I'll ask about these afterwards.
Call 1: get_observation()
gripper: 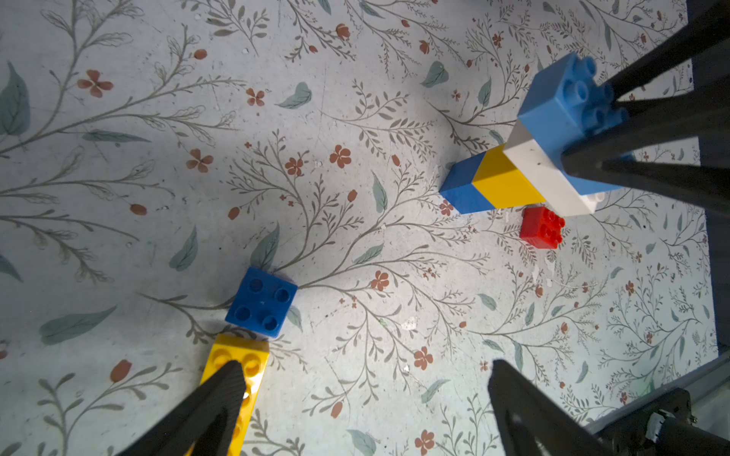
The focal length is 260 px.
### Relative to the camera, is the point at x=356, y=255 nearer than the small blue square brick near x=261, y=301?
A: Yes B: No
B

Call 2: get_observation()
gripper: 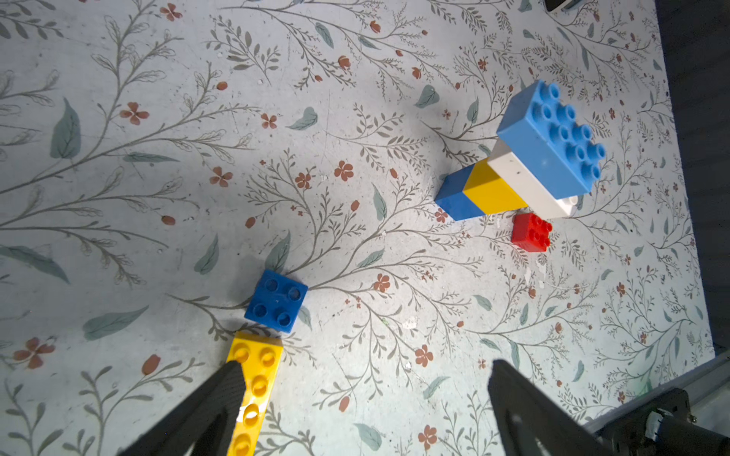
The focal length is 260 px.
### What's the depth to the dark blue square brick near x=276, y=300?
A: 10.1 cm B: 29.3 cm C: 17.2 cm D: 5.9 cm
C

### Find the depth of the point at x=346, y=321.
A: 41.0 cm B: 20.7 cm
B

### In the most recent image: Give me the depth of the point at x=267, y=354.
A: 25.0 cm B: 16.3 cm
B

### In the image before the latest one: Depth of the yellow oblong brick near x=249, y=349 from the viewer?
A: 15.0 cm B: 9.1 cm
A

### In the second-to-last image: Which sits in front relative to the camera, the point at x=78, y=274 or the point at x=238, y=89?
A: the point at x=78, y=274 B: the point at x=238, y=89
A

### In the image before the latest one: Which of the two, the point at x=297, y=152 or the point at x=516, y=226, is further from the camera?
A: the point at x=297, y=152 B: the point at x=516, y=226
B

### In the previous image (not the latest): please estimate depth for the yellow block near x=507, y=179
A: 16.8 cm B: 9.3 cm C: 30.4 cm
A

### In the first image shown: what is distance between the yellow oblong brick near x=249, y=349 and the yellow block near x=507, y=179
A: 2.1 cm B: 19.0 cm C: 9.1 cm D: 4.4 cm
B

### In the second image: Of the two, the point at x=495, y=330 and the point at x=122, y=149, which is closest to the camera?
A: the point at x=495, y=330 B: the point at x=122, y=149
B

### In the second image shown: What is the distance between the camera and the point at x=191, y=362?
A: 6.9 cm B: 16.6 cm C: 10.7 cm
B

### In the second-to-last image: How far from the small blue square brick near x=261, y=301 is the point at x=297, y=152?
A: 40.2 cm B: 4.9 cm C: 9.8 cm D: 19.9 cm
C

